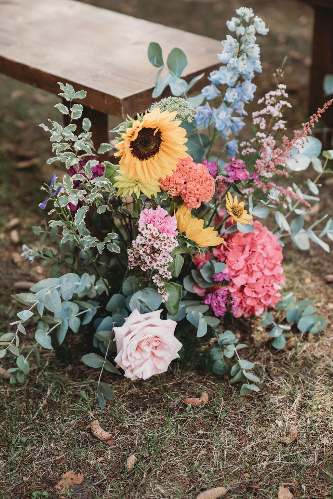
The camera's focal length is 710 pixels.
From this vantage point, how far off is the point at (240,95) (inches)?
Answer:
42.0 in
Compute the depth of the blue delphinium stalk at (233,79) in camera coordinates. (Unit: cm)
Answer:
105.3 cm
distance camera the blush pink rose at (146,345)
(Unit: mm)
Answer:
1018 mm
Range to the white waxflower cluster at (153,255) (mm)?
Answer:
997 mm
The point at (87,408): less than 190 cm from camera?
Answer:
yes
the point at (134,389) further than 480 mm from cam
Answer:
yes
